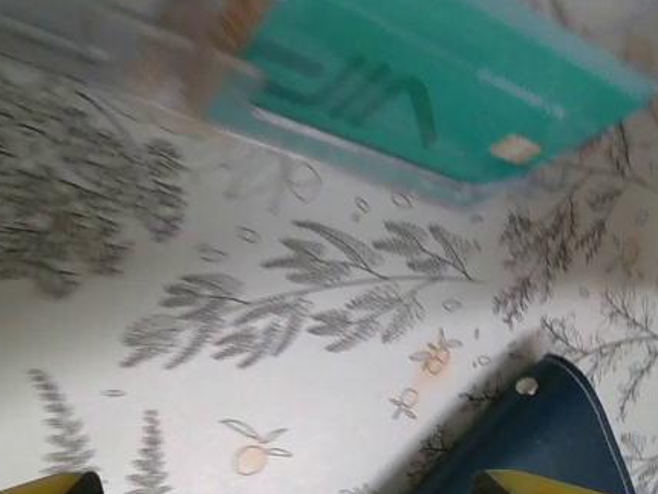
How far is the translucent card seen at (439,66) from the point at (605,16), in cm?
approx. 11.7 cm
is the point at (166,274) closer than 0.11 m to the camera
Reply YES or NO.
NO
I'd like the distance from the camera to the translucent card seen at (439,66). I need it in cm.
approx. 12.6 cm
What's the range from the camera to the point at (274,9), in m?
approx. 0.110 m
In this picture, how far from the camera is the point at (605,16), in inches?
approx. 8.3 in
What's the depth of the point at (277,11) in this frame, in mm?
approx. 111 mm
